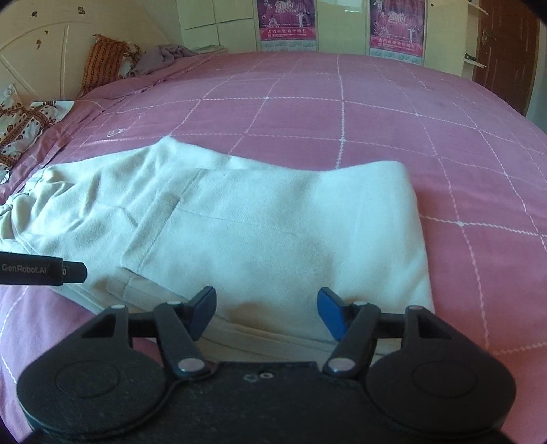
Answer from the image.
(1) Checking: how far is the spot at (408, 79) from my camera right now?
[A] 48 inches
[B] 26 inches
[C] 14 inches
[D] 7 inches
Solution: [B]
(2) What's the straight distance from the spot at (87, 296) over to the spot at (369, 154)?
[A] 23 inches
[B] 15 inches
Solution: [B]
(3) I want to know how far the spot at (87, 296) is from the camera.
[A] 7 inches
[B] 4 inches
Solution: [A]
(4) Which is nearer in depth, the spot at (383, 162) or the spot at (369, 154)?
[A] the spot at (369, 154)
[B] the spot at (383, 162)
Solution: [B]
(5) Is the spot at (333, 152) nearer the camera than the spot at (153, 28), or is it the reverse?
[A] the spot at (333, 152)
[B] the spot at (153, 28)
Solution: [A]
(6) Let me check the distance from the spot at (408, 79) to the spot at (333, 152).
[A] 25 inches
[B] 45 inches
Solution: [A]
